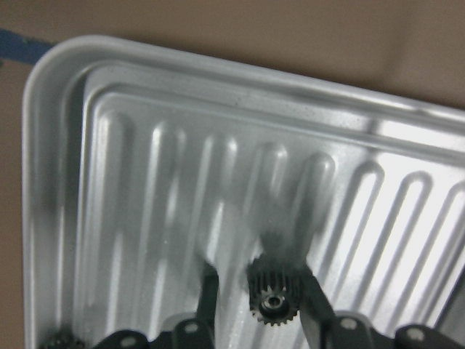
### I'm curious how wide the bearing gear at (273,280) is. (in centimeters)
2.2 cm

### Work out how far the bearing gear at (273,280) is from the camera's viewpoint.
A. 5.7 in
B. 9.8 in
A. 5.7 in

